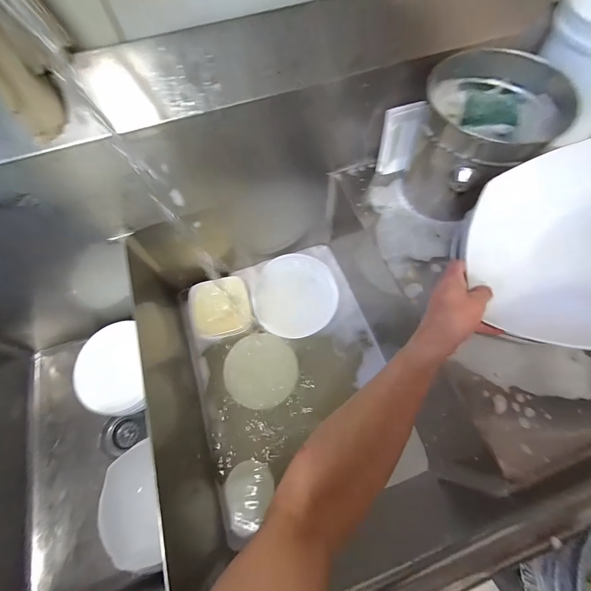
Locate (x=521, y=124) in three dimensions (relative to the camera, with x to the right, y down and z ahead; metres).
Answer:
(0.362, -0.274, 0.466)

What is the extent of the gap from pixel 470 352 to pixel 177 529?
2.056 feet

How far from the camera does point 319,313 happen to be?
0.763 metres

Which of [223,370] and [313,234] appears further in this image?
[313,234]

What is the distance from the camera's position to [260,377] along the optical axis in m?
0.720

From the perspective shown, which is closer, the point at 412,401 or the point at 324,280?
the point at 412,401

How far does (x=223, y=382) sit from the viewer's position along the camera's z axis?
0.715m

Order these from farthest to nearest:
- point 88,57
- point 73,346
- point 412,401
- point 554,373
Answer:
point 73,346
point 554,373
point 88,57
point 412,401

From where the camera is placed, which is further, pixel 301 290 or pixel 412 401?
pixel 301 290

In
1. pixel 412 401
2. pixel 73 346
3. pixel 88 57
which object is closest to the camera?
pixel 412 401

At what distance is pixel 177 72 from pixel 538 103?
1.817 feet

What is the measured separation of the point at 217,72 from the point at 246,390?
2.051ft

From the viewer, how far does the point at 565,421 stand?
420 mm

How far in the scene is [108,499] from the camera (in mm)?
636

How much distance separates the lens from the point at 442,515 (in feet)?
1.757

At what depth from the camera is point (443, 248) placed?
56.1 centimetres

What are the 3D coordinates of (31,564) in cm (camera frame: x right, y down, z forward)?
(-56.4, 57.4, 62.3)

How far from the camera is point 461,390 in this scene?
46.0 cm

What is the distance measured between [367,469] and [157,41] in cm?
57.7

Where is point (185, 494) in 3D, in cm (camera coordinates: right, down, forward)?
(-22.4, 40.6, 59.5)

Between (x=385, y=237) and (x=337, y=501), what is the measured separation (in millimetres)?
456

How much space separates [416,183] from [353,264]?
330mm

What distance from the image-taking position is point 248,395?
705 mm
